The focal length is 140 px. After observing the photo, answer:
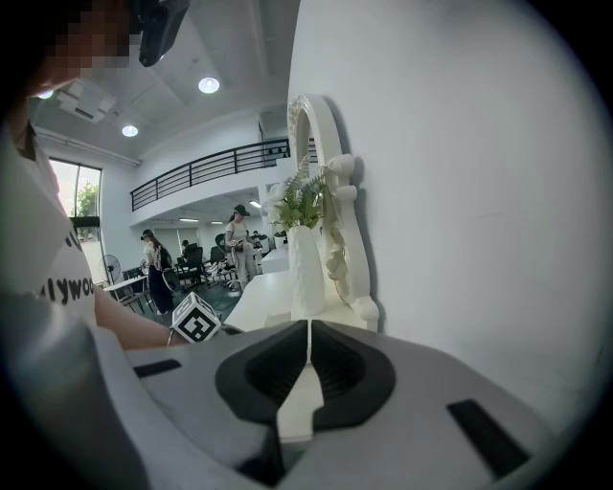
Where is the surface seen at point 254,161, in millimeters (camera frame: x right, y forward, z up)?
(-1546, 3544, 2358)

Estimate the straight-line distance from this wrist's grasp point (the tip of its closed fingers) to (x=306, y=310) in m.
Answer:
0.22

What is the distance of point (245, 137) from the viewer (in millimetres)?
3485

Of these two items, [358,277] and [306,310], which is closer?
[358,277]

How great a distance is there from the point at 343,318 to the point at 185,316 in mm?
308

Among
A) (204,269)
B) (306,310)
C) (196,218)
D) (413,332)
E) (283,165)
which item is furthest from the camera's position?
(196,218)

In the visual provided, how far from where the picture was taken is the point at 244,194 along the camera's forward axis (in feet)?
12.41

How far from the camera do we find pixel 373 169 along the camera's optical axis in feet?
0.76

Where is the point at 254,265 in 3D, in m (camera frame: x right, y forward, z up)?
(-0.983, 2.453, -0.340)

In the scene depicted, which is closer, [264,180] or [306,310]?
[306,310]

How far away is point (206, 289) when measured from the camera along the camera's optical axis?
3.14 m

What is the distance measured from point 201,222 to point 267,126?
407.4 cm

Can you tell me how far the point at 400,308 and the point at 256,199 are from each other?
4.65 metres

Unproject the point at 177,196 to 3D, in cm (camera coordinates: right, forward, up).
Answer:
(-399.6, 336.0, 150.1)

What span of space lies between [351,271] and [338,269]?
0.05m

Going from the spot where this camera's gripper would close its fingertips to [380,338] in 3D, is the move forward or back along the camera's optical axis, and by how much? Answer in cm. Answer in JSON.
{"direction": "back", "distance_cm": 3.6}

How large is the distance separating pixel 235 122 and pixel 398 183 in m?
5.49

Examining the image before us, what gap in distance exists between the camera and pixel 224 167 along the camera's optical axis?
3474 mm

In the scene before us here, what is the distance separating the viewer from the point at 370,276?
11.53 inches

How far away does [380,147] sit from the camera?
0.20 meters

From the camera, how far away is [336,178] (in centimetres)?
28.4

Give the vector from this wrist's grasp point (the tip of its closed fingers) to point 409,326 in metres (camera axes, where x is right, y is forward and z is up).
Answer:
(0.159, 0.075, -0.071)

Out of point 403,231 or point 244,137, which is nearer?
point 403,231

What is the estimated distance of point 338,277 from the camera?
1.086 feet

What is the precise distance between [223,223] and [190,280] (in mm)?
2331

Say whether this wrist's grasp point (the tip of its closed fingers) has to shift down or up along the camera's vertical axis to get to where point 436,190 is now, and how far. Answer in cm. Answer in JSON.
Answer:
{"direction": "up", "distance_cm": 11.3}

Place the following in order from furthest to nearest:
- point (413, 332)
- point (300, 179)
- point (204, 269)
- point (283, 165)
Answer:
point (204, 269) → point (283, 165) → point (300, 179) → point (413, 332)
